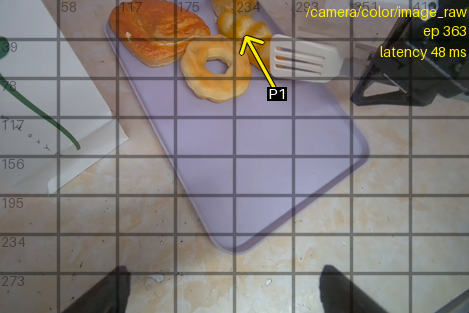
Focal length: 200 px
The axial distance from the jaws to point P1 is 0.29 meters.
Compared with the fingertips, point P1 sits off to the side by 0.04 meters to the right.
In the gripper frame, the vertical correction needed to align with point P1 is 0.12 meters up.
